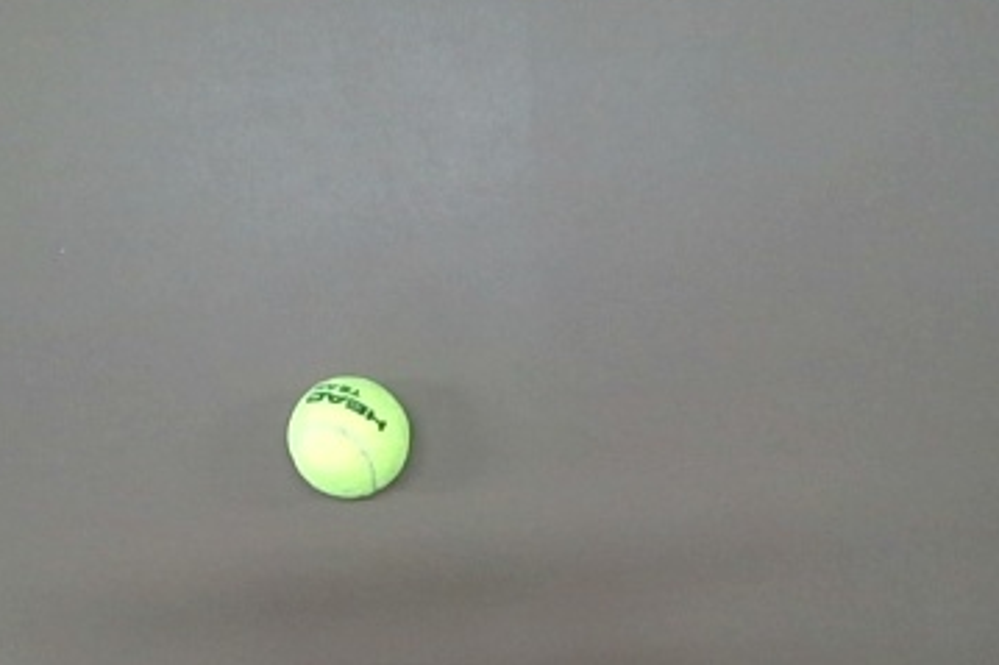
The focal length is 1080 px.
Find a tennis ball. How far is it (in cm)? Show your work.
Location: (349, 421)
Edges: (288, 436), (407, 436)
Apparent size = 407 - 288 = 119 px
Real size: about 6.4 cm
Depth = focal length * real size / apparent size = 1080 * 6.4 / 119 = 58.1 cm
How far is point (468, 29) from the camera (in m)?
0.591
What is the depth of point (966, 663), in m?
0.644
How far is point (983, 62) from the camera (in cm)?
59.2
